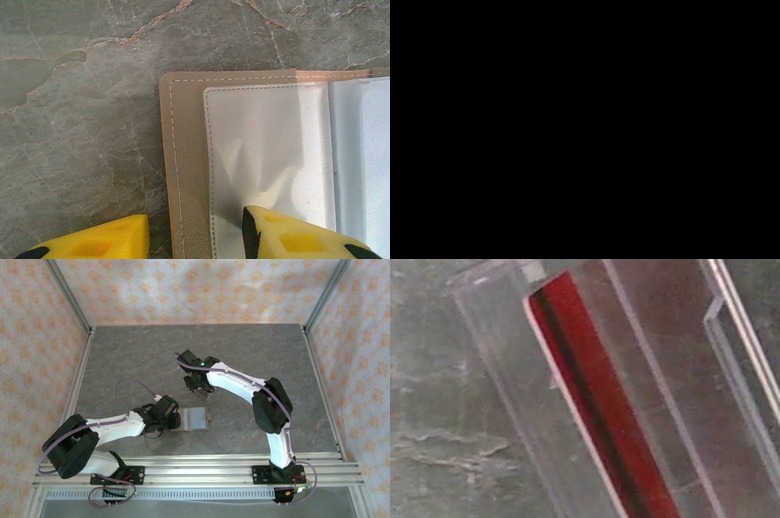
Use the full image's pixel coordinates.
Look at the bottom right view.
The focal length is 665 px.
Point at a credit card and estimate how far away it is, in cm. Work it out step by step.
Location: (591, 388)
Edge pixels: (583, 420), (627, 400)
Size in the image = √((627 - 583)² + (420 - 400)²) = 48 px
Actual size ≈ 1.3 cm
Distance from the camera = focal length × actual size / size in the image = 665 × 1.3 / 48 = 18.0 cm
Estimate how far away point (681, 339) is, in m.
0.17
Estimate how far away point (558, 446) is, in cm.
17.2
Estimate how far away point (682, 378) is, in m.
0.17
